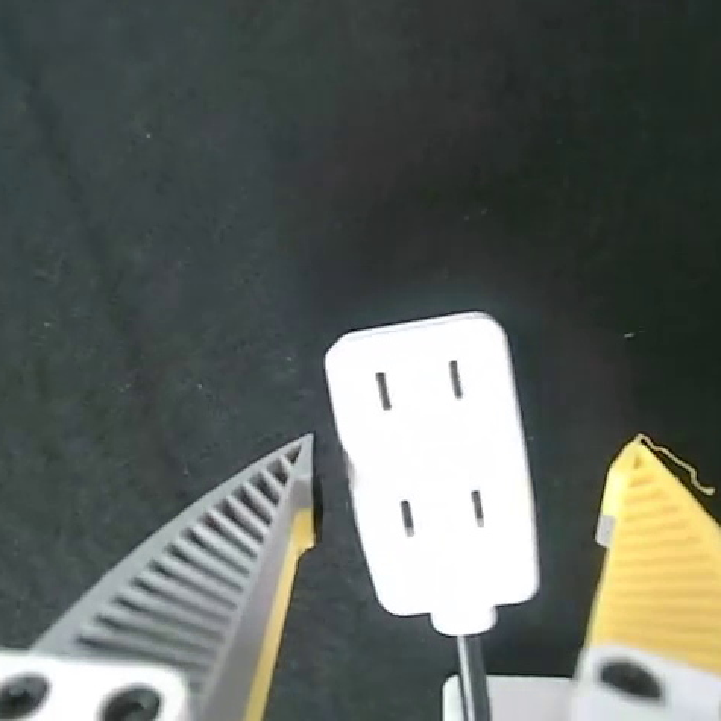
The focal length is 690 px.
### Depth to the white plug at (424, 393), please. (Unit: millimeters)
110 mm or so.

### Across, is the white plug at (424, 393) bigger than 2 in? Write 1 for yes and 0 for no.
0

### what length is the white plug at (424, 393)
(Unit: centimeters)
I'd put the white plug at (424, 393) at 5.3 cm.

